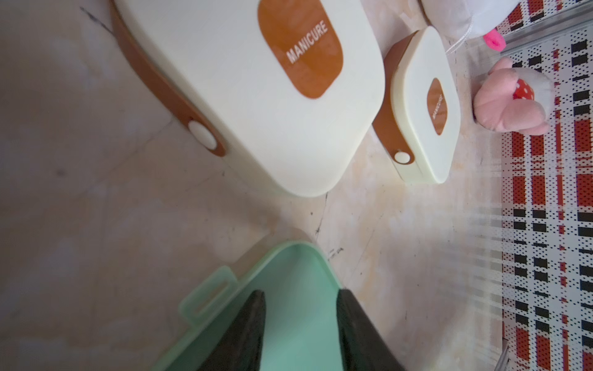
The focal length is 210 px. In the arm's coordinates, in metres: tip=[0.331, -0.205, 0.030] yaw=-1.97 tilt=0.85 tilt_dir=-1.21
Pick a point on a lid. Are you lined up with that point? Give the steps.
Lid: pixel (298, 320)
Going straight down, the gripper lands at: (284, 292)
Error right in the image ≈ 0.009 m
Error up in the image ≈ -0.017 m
Image right, in the arm's axes = (cos(yaw), sin(yaw)) = (cos(-1.97), sin(-1.97)) = (-0.389, -0.921)
Image up, in the arm's axes = (-sin(yaw), cos(yaw)) = (0.921, -0.389)
Move = error right × image right + error up × image up = 0.009 × (-0.389, -0.921) + (-0.017) × (0.921, -0.389) = (-0.019, -0.002) m
Goal = tip + move = (0.331, -0.205) + (-0.019, -0.002) = (0.312, -0.207) m
Length of the move = √((-0.019)² + (-0.002)²) = 0.019 m
Lined up (within 0.02 m)? 0.019 < 0.02, so yes
